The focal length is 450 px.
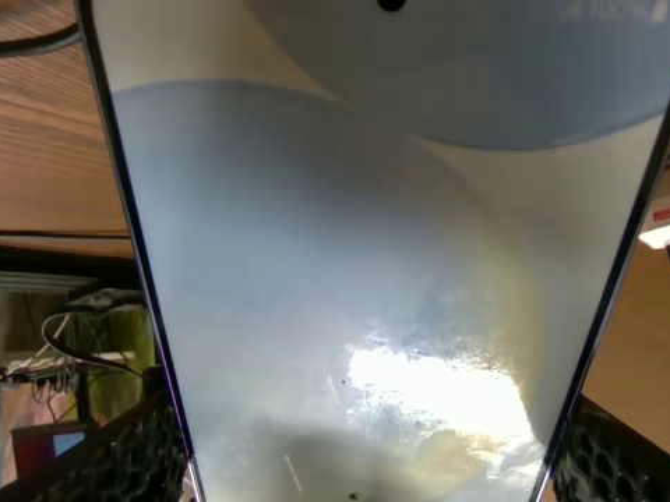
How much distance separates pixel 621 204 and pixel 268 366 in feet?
0.199

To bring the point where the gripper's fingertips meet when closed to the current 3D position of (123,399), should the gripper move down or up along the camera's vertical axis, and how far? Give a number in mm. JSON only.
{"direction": "down", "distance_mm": 427}

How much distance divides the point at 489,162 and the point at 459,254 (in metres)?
0.014

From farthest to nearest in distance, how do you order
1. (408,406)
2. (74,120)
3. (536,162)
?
(74,120) > (408,406) > (536,162)

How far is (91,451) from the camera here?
69 mm

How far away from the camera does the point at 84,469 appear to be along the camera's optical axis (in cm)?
6.4

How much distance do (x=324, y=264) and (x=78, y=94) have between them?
16.7cm

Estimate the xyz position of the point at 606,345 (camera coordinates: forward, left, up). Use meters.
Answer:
(0.688, -0.438, -0.152)

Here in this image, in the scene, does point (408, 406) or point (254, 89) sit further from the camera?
point (408, 406)

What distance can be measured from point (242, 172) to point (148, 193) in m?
0.014

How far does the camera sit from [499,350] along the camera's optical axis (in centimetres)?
7.2

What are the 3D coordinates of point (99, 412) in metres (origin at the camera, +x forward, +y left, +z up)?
(1.449, 0.712, -0.493)

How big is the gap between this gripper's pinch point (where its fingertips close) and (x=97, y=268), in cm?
36.5

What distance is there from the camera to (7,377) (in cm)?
117.4

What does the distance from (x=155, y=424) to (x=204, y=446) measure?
1.3cm

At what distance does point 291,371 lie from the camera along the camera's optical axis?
0.258 feet

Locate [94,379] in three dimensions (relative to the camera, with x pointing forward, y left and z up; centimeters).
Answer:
(146.7, 73.7, -39.9)

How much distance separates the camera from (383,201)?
0.064 metres

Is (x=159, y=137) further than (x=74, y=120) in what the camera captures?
No

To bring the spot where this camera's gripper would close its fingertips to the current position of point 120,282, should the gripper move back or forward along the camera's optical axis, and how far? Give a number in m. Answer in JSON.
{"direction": "forward", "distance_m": 0.317}

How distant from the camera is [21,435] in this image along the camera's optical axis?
151.1 centimetres

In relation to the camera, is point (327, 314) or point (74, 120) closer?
point (327, 314)

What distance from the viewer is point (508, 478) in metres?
0.085

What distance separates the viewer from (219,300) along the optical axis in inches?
2.91

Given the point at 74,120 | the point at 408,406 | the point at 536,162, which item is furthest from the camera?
the point at 74,120

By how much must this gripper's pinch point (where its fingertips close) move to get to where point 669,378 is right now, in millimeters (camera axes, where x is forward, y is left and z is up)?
(537, -495, -159)

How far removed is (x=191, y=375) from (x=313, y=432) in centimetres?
2.4
